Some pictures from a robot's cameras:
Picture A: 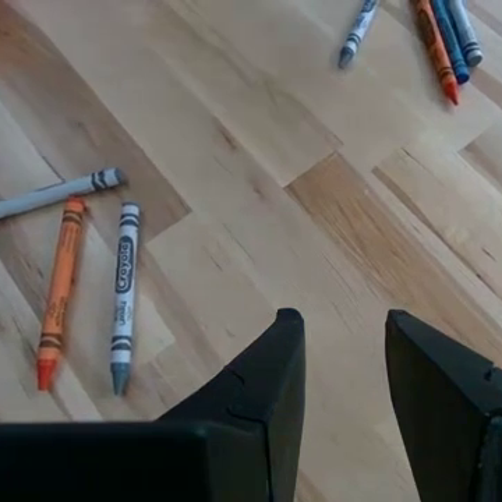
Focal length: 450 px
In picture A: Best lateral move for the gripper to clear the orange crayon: right.
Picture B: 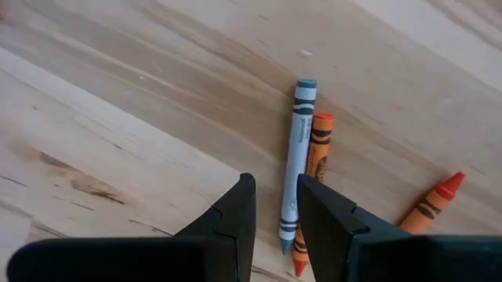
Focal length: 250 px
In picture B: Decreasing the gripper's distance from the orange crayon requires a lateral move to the right.
